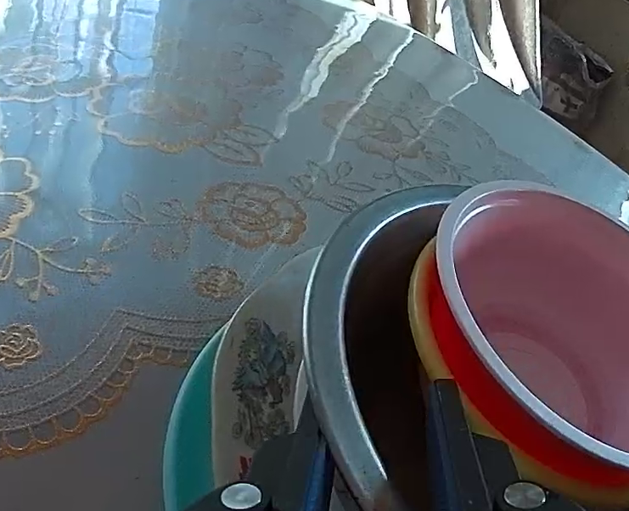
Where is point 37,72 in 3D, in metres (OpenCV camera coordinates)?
(-0.206, -0.131, 0.326)

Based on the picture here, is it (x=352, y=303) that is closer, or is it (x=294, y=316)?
(x=352, y=303)

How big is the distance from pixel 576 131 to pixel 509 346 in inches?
88.99

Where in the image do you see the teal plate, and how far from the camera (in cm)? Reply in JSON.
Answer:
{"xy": [192, 429], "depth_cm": 15.6}

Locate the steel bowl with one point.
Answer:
(352,344)

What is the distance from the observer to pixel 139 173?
0.27 metres

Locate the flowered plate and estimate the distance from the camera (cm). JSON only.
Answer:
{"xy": [249, 369], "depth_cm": 15.1}

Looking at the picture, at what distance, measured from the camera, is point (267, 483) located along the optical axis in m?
0.09

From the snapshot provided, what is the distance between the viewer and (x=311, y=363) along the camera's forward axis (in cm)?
11.2

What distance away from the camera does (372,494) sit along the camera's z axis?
0.09 meters

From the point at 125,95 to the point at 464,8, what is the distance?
3.863 feet

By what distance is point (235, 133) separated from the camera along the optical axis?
333mm

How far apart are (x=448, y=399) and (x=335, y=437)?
0.03 metres

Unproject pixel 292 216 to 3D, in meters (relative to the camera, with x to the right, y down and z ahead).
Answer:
(-0.012, -0.021, 0.282)

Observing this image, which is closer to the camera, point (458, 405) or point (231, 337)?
point (458, 405)

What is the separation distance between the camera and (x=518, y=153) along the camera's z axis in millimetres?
458

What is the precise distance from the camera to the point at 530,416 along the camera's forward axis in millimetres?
107

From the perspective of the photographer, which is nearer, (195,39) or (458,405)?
(458,405)

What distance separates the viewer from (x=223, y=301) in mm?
222

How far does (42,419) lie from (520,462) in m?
0.15
